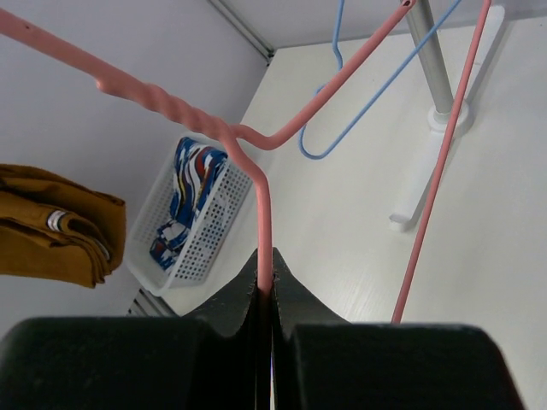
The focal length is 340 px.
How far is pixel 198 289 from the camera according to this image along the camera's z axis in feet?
2.382

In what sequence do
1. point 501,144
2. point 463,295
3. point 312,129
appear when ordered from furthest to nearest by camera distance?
point 312,129, point 501,144, point 463,295

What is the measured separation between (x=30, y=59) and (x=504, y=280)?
840 mm

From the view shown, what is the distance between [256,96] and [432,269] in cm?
61.3

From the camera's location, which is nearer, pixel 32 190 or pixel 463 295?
pixel 463 295

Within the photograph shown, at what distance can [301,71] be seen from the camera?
778mm

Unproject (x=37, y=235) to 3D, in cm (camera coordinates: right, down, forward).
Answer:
(-34.0, 4.0, 47.6)

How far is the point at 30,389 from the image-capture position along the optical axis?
0.030 meters

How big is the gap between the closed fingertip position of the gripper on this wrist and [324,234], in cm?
43.1

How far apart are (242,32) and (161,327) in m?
0.959

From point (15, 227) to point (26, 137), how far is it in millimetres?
265

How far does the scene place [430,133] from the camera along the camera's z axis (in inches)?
20.09

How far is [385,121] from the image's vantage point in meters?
0.573

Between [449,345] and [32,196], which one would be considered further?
[32,196]

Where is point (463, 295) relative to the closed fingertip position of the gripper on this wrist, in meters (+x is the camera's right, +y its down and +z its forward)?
(0.236, 0.087, 0.255)

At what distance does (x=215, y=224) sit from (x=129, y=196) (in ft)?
0.863

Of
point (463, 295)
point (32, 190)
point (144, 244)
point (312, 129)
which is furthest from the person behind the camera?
point (144, 244)

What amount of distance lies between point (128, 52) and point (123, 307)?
0.618m

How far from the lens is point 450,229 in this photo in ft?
1.452

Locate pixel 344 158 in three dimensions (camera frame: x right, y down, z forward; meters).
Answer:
(0.127, -0.089, 0.603)

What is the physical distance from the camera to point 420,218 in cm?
47.4

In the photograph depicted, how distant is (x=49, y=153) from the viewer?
26.51 inches

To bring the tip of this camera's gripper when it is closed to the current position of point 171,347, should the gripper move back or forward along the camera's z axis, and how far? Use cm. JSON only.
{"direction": "back", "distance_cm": 11.7}

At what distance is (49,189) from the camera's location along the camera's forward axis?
0.496 m

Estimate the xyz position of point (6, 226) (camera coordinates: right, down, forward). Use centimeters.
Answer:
(-37.5, 2.7, 46.5)

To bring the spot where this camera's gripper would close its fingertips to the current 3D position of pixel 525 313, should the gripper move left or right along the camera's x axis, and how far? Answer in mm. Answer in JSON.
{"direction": "right", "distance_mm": 278}
